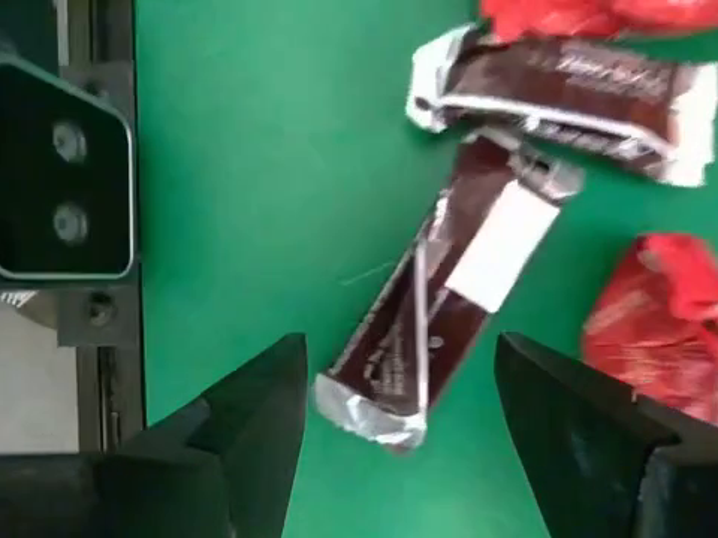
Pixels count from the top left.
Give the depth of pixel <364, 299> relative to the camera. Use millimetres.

Approximately 132 mm

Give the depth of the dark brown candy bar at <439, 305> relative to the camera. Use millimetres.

Approximately 120 mm

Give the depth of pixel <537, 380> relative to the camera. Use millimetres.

Approximately 85 mm

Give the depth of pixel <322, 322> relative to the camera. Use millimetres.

Approximately 132 mm

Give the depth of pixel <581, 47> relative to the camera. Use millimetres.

Approximately 118 mm

